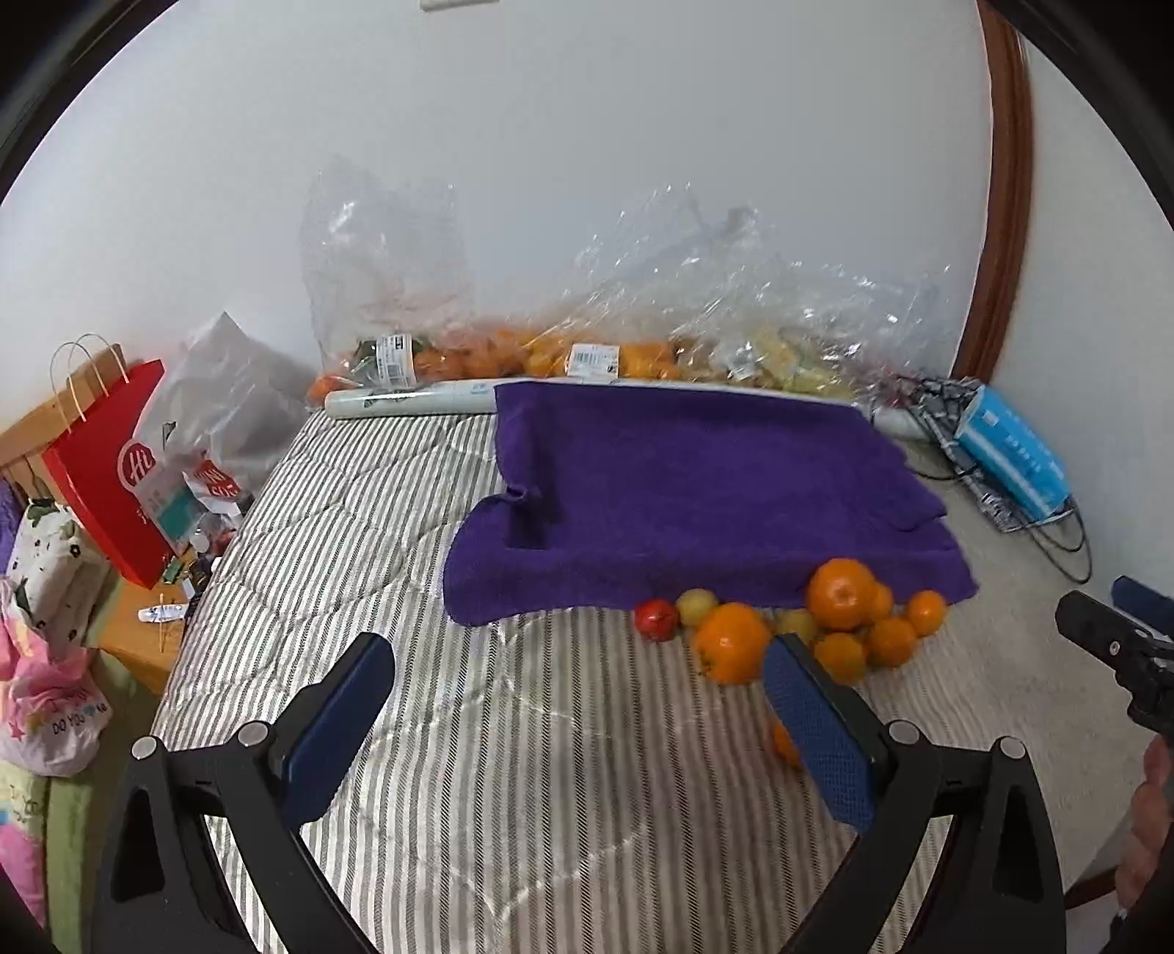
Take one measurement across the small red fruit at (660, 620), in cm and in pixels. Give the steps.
Actual span ≈ 2.6 cm
Endpoints: (633, 620), (679, 620)
Span in the image = 679 − 633 = 46 px
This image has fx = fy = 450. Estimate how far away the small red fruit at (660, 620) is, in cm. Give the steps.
Distance from the camera = focal length × actual span / span in the image = 450 × 2.6 / 46 = 25.4 cm
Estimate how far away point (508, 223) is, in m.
0.434
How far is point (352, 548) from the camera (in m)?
0.298
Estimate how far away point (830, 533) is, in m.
0.305
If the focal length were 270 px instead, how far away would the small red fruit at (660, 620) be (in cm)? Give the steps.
Distance from the camera = focal length × actual span / span in the image = 270 × 2.6 / 46 = 15.3 cm
